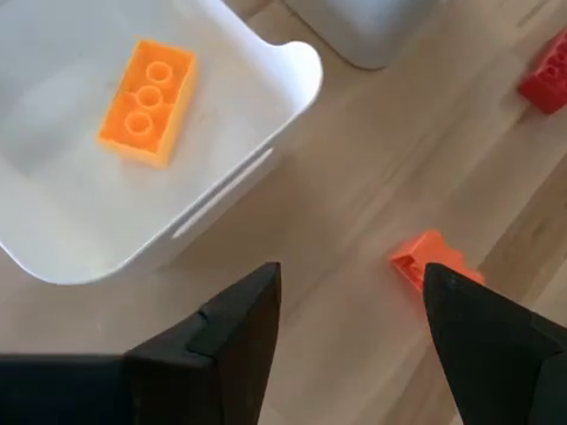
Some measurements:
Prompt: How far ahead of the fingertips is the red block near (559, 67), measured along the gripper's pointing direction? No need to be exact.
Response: 0.20 m

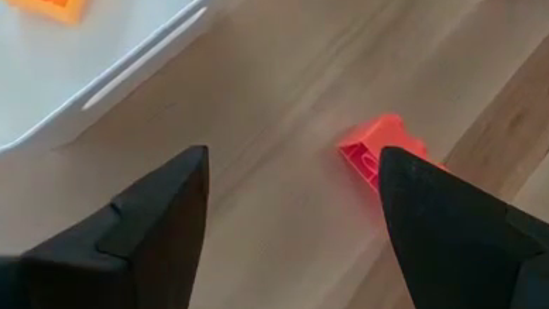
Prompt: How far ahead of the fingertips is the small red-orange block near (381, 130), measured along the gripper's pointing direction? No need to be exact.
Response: 0.09 m

